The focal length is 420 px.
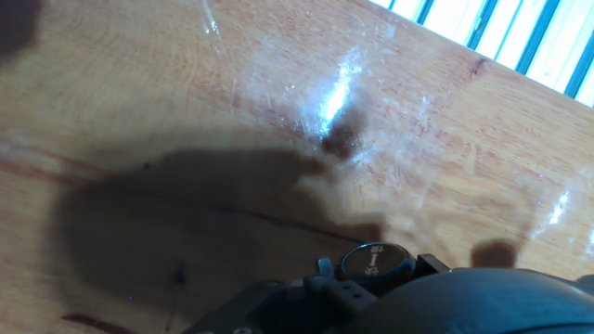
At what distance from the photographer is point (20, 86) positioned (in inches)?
11.61

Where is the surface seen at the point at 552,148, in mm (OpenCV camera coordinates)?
(196, -16, 331)

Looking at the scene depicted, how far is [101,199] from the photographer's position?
30.7 cm

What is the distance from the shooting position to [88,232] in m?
0.309

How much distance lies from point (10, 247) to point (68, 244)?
0.134 ft

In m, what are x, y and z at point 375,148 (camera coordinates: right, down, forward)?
(0.055, -0.015, 0.320)

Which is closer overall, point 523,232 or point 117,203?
point 117,203

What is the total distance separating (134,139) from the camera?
0.305 metres

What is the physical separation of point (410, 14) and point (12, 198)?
319mm

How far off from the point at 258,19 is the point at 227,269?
0.187 metres

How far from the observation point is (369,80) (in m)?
0.314

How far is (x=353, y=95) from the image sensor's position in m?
0.314

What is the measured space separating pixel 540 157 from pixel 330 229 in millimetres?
174

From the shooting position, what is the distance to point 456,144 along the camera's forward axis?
1.065 feet

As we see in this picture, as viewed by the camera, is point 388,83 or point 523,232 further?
point 523,232

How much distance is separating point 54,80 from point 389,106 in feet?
0.792

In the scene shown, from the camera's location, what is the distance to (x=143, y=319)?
12.57 inches

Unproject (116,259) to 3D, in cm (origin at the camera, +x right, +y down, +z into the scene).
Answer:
(-13.8, 6.7, 31.3)

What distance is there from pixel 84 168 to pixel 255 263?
0.143 m

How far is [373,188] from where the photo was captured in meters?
0.323

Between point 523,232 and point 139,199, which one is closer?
point 139,199
